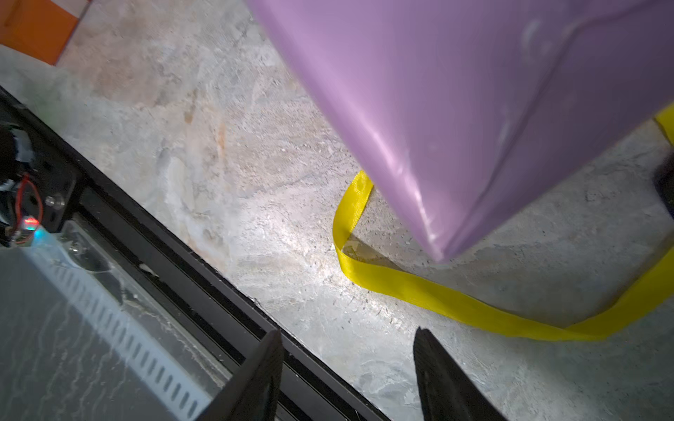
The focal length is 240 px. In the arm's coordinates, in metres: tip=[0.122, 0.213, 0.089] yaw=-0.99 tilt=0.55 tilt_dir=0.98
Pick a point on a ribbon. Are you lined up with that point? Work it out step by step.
Ribbon: at (437, 299)
Going straight down, the gripper lands at: (369, 286)
Error right in the picture ≈ 0.047 m
Error up in the picture ≈ -0.006 m
Picture right, in the arm's axes = (cos(yaw), sin(yaw)) = (cos(-0.99), sin(-0.99)) = (0.549, -0.836)
Picture up, in the arm's axes = (-sin(yaw), cos(yaw)) = (0.836, 0.549)
Move = error right × picture right + error up × picture up = 0.047 × (0.549, -0.836) + (-0.006) × (0.836, 0.549) = (0.021, -0.043) m
Goal = tip + move = (0.122, 0.213) + (0.021, -0.043) = (0.143, 0.170) m
Length of the move = √(0.021² + (-0.043)²) = 0.048 m
Lined up (within 0.02 m)? 0.048 ≥ 0.02, so no
